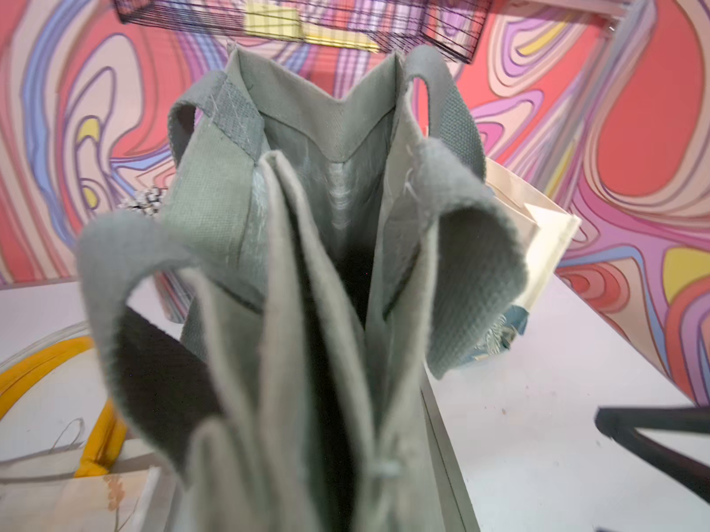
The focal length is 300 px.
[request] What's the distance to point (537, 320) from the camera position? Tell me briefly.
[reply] Close to 570 mm.
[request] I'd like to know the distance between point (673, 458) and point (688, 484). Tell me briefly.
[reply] I get 13 mm.
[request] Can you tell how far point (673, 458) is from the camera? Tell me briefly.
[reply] 177 mm, roughly.
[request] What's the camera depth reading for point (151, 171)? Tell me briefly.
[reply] 492 mm or so.
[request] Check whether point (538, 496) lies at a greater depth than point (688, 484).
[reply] yes
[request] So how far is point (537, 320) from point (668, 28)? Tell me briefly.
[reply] roughly 523 mm
